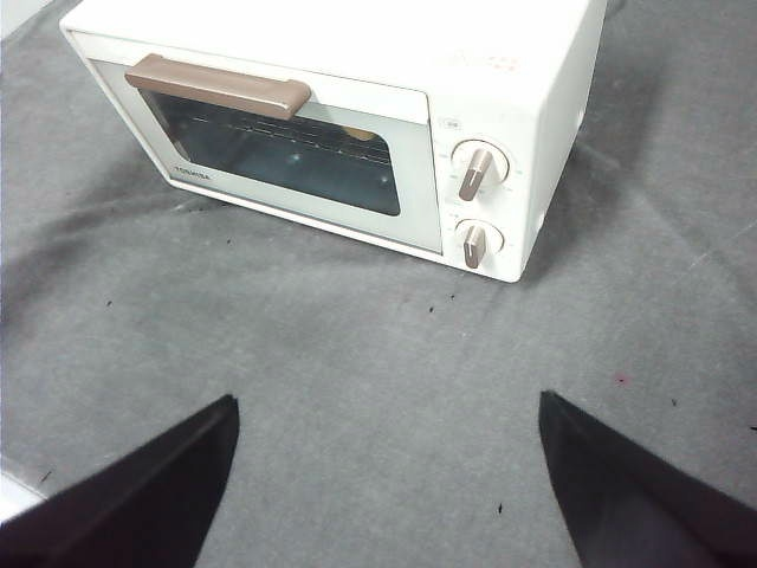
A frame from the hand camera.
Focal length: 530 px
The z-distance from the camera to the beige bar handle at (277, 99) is 336 mm.
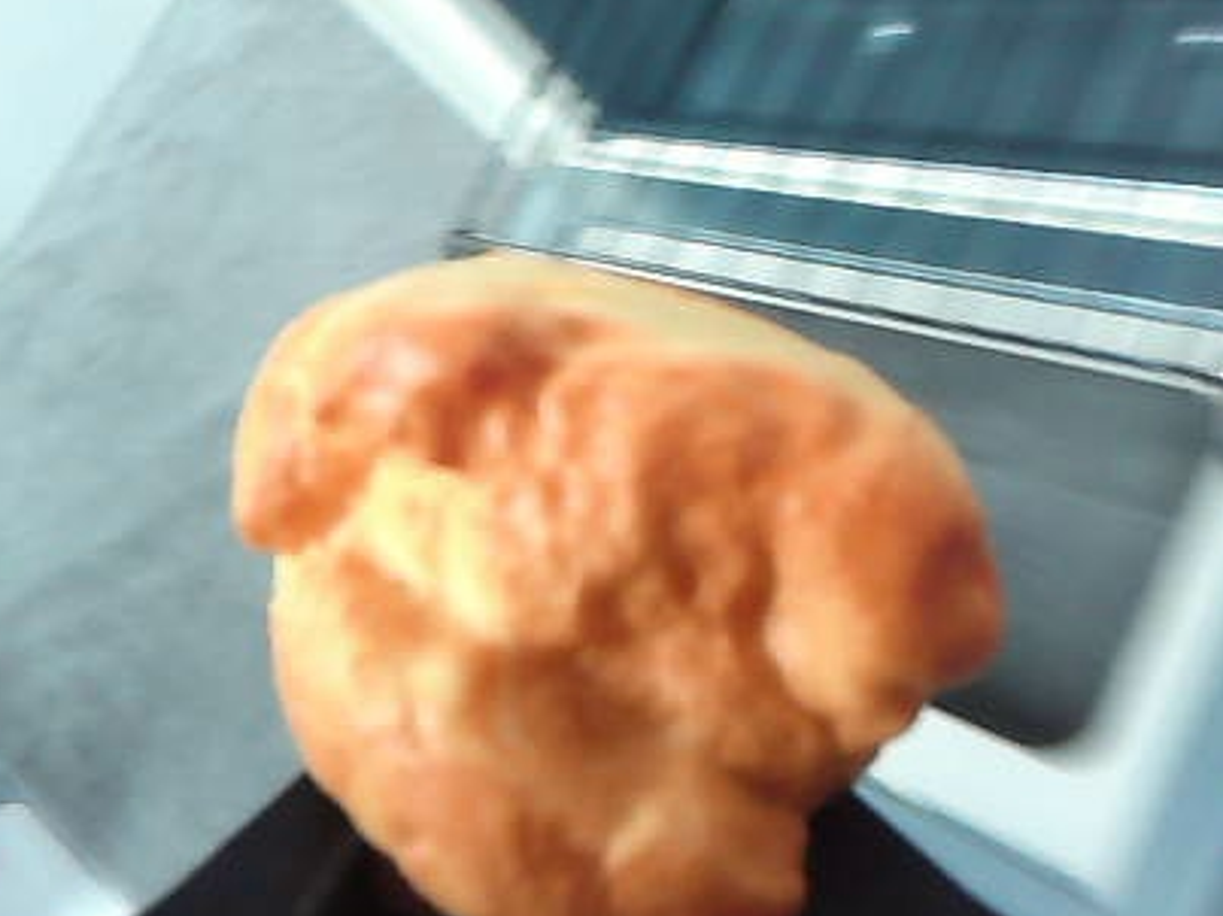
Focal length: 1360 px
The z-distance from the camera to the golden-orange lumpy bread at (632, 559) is 79 mm.
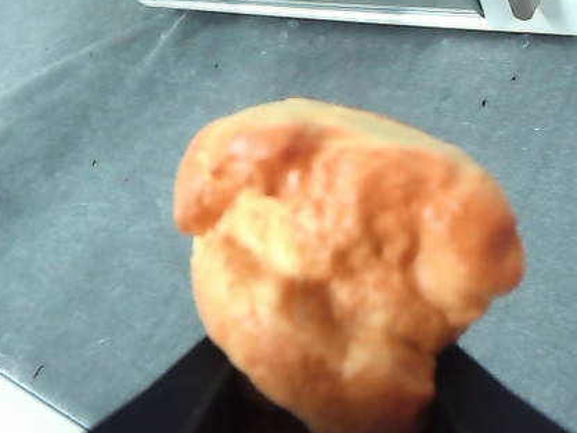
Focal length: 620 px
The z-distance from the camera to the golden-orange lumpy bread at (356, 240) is 80 mm.
